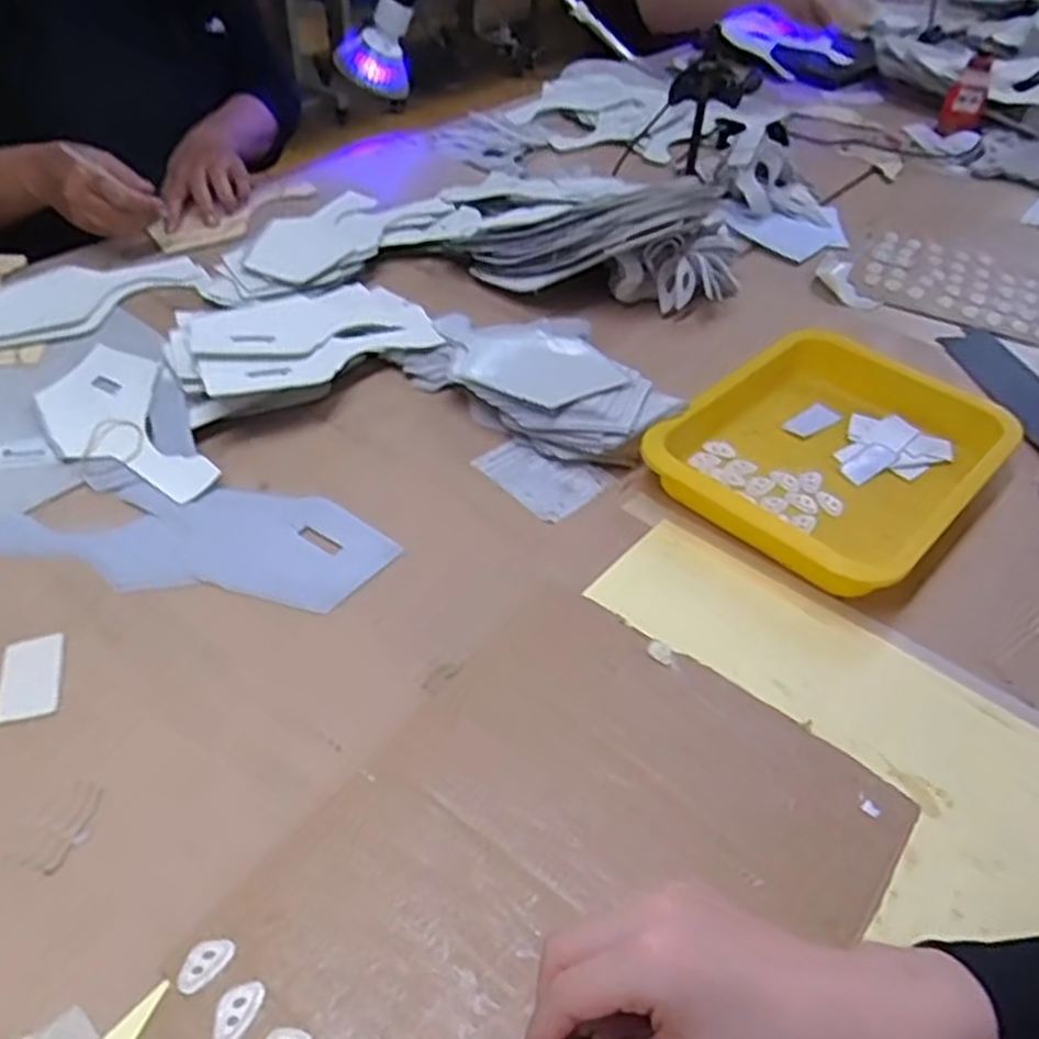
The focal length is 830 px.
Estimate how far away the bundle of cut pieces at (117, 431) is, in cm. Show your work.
Edge pixels: (95, 345), (185, 504)
Physical size ≈ 13.7 cm
Size in the image = √((185 - 95)² + (504 - 345)²) = 183 px
Depth = focal length × physical size / size in the image = 830 × 13.7 / 183 = 62.1 cm
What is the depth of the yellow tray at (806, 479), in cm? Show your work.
Edge pixels: (641, 455), (1020, 427)
Physical size ≈ 28.6 cm
Size in the image = √((1020 - 641)² + (455 - 427)²) = 380 px
Depth = focal length × physical size / size in the image = 830 × 28.6 / 380 = 62.5 cm
